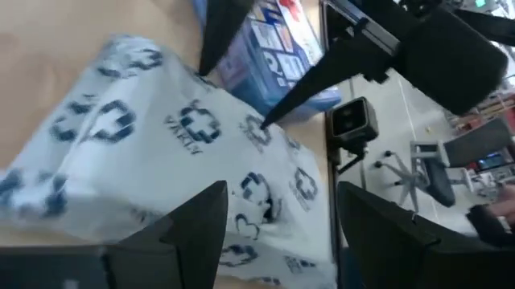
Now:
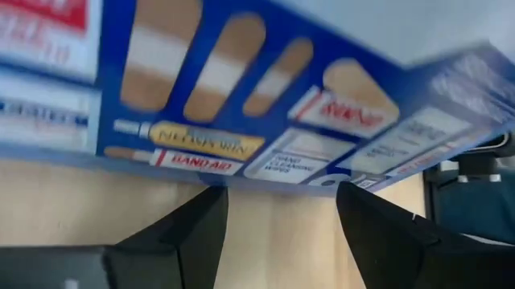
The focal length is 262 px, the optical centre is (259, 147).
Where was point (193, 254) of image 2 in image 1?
on the gripper
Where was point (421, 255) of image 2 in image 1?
on the gripper
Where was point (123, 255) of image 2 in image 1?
on the gripper
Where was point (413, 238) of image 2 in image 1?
on the gripper
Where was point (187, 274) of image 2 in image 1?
on the gripper
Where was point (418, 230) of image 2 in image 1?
on the gripper
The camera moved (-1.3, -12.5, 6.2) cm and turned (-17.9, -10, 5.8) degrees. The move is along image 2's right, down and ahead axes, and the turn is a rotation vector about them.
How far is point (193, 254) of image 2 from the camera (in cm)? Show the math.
Match in image 1: it moves with the camera, so can't triangulate
Depth by eye ≈ 6.6 cm
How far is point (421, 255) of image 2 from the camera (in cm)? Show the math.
Match in image 1: it moves with the camera, so can't triangulate
Depth by eye ≈ 5.8 cm
